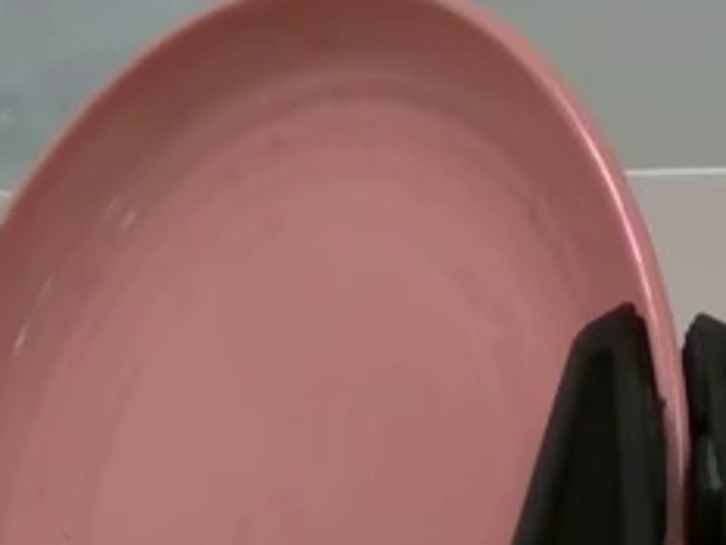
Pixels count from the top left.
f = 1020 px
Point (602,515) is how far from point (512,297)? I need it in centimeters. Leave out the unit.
5.9
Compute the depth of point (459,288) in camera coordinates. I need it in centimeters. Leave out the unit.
15.1
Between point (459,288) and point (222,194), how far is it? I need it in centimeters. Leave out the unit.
5.3
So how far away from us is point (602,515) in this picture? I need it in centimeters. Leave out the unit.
8.7
